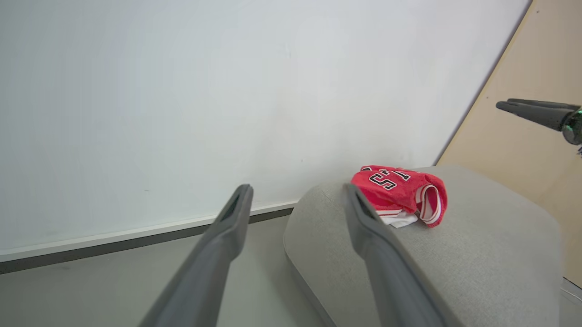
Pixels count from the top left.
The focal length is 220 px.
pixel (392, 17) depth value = 67.6 cm
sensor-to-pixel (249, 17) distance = 47.4 cm
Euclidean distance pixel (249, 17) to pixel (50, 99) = 41.1 cm
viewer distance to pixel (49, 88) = 35.8 cm
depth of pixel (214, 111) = 54.4 cm
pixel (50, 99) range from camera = 36.6 cm
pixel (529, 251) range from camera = 45.4 cm
